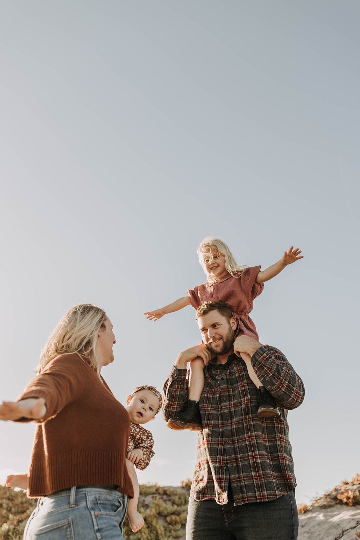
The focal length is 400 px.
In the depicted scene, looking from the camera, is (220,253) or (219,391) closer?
(219,391)

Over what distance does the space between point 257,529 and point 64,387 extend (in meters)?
2.11

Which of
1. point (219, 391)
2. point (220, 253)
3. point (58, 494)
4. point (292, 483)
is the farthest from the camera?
point (220, 253)

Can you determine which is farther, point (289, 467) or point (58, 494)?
point (289, 467)

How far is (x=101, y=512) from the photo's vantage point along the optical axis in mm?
2293

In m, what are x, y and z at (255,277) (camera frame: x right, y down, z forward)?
(0.99, 0.10, 5.28)

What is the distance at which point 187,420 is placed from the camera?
13.0ft

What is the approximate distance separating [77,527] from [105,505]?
0.22 meters

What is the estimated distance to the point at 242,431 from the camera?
3.67 meters

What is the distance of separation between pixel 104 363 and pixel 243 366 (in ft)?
5.36

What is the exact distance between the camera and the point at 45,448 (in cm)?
245

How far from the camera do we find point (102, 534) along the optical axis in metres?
2.21

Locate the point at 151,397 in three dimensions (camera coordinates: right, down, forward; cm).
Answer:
(-34, 153, 480)

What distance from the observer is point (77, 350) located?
2871mm

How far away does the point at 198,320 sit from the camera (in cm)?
468

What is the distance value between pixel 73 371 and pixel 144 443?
2.23 metres

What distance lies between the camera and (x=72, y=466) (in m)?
2.36

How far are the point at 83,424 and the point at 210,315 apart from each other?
238cm

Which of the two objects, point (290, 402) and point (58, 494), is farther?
point (290, 402)

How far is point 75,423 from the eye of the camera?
2.47 metres

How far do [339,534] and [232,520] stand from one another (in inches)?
231

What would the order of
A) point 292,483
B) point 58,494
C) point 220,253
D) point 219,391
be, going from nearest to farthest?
point 58,494 < point 292,483 < point 219,391 < point 220,253

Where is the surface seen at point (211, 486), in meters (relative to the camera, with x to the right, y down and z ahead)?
(0.28, 1.93, 3.56)
